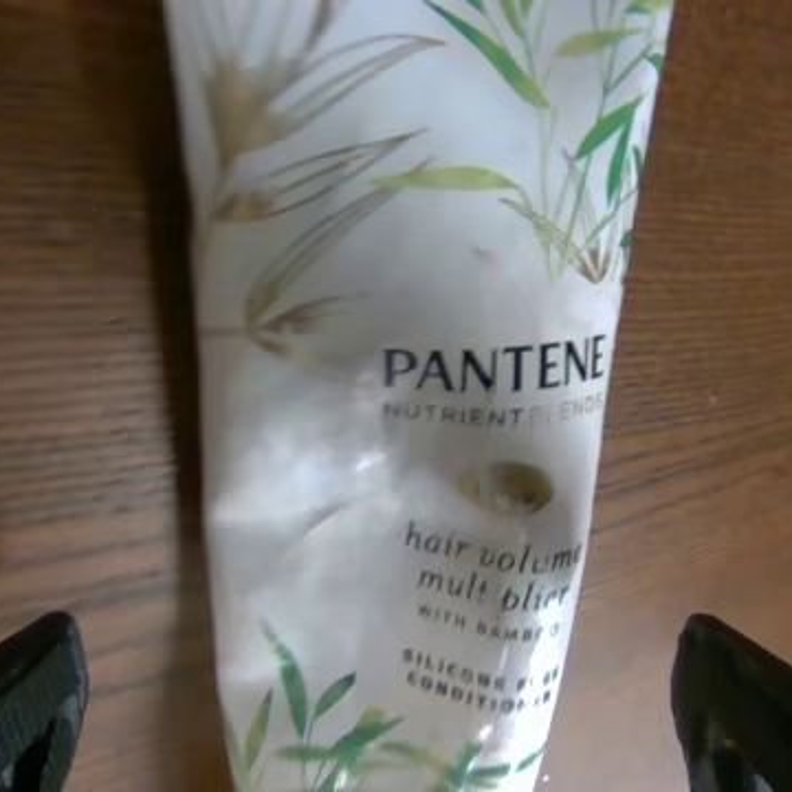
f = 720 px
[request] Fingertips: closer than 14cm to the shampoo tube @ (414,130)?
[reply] yes
